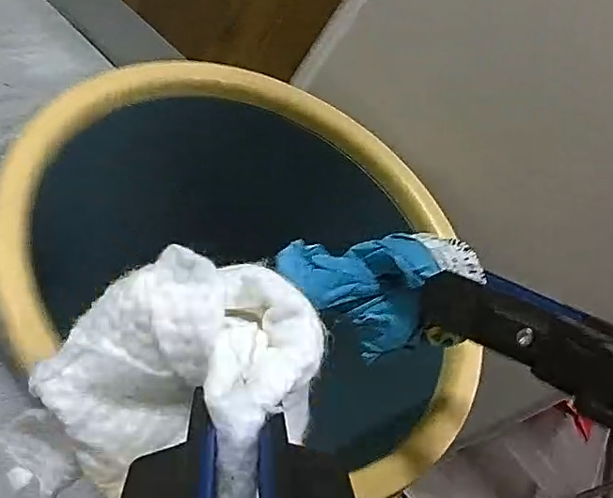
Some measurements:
how far past the white towel wad at (190, 351) is the spot at pixel (93, 178), depth-wise
=> Around 17.5 cm, I think.
What's the distance to the spot at pixel (260, 361) from the camera position?
=> Around 12.6 cm.
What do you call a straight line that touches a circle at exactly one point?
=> A line that touches a circle at exactly one point is called a tangent.
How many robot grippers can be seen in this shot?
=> Two grippers
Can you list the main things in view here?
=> White cloth, crumpled blue material, yellow-rimmed round object, two black grippers
How far would I have to move to get from the spot at pixel (432, 445) to the spot at pixel (594, 452) in a straight line?
=> 49.7 cm
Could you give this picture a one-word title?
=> Grasping
how far away is the spot at pixel (524, 44) from the white towel wad at (190, 351)
=> Best guess: 27.2 cm.
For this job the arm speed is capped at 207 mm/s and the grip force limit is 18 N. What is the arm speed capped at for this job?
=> The arm speed is capped at 207 mm/s.
